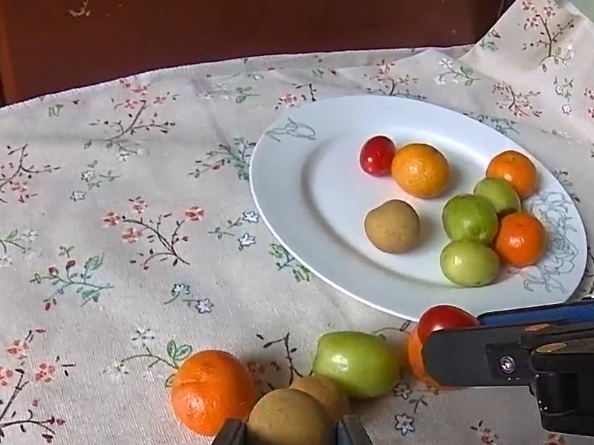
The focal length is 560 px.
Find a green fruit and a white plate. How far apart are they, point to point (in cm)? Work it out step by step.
Green fruit: pixel (354, 359), depth ≈ 21.8 cm
White plate: pixel (314, 195), depth ≈ 30.6 cm
Offset in the image plane ≈ 8.3 cm
Depth offset = 30.6 - 21.8 = 8.8 cm
Total distance = √(offset in the image plane² + depth offset²) = √(8.3² + 8.8²) = 12.1 cm
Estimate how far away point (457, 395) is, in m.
0.235
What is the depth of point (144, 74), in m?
0.369
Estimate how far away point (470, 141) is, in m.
0.360
